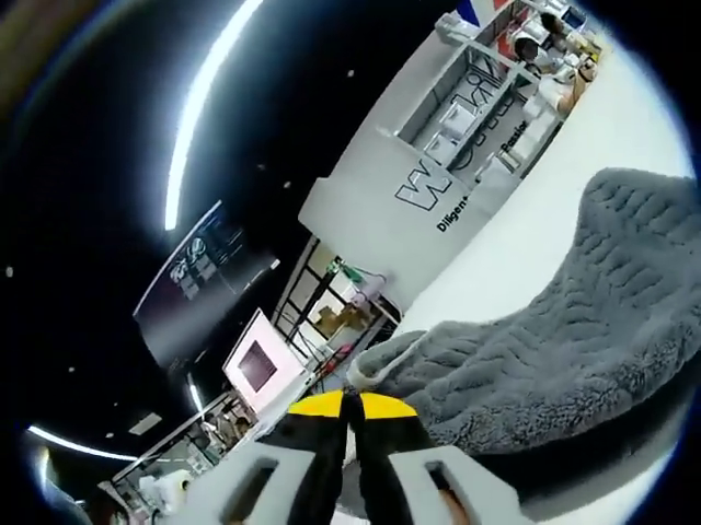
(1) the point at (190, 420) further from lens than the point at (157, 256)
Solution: yes
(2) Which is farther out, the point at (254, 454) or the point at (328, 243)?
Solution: the point at (328, 243)
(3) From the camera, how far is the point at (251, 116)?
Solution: 1.70m
